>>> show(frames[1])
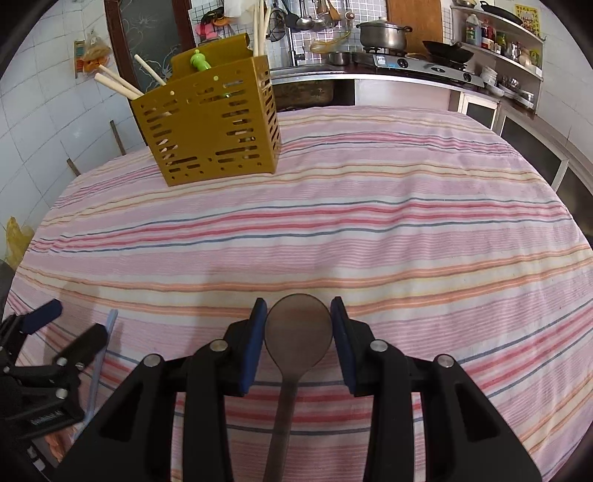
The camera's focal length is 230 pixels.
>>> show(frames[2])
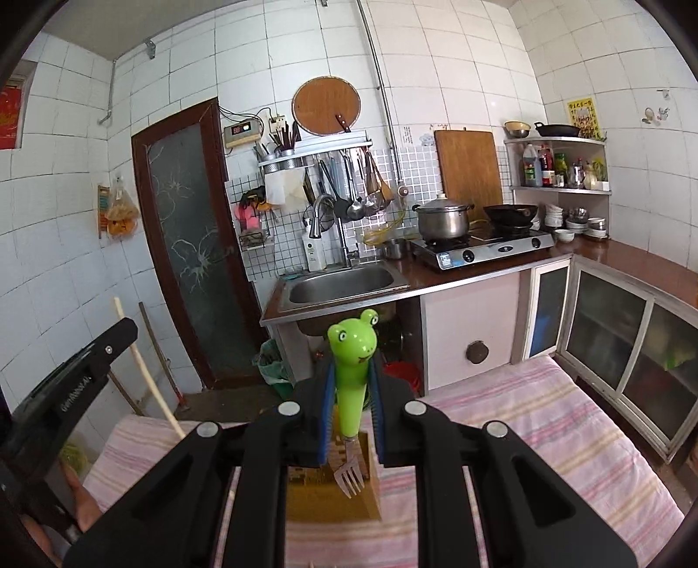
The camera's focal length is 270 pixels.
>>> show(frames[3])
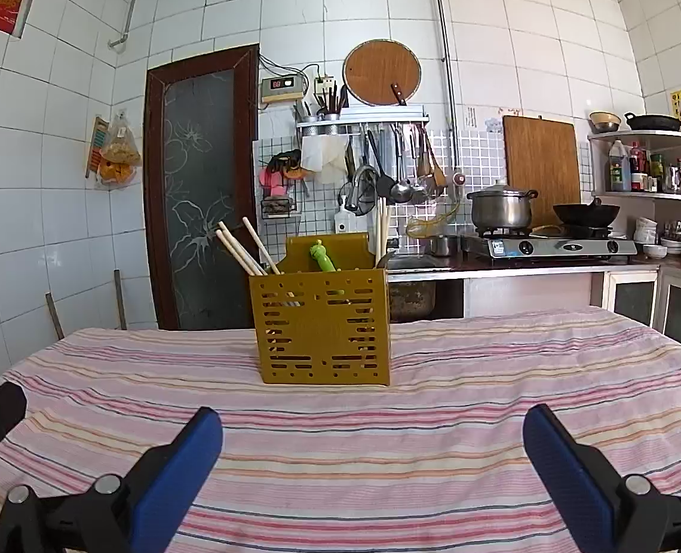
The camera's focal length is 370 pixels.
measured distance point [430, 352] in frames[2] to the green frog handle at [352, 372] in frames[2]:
110.0cm
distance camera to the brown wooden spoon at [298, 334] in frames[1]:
10.5cm
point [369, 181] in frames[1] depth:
20.5cm
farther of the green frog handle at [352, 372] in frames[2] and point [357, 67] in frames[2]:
point [357, 67] in frames[2]
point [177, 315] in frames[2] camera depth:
152.8cm
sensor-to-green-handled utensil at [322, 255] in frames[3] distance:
44.5cm
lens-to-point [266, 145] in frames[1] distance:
22.1cm
